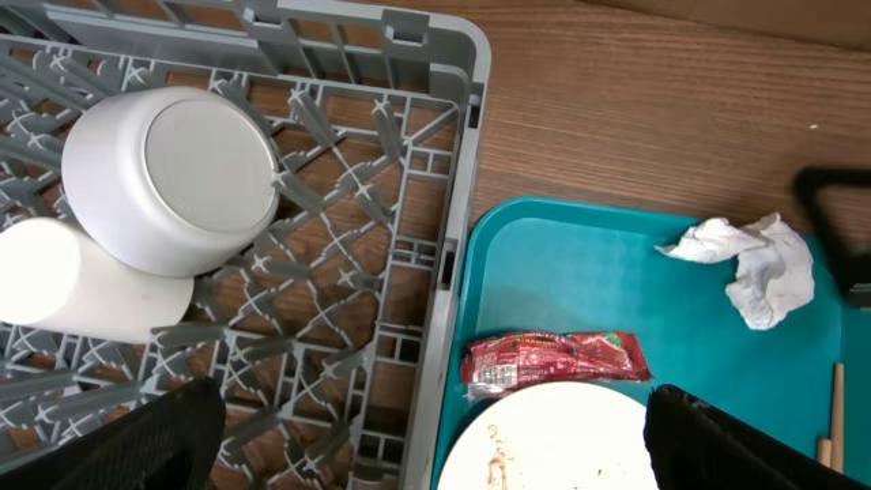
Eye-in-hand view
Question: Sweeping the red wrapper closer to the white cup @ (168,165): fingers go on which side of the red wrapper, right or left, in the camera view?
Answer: Right

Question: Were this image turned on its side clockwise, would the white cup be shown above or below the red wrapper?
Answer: Above

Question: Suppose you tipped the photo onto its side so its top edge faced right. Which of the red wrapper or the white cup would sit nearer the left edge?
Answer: The red wrapper

